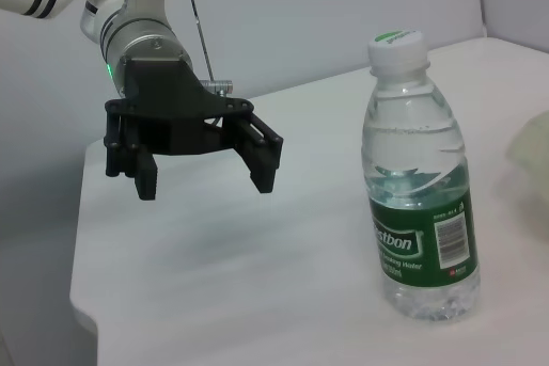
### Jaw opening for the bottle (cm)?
5.7

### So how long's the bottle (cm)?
18.1

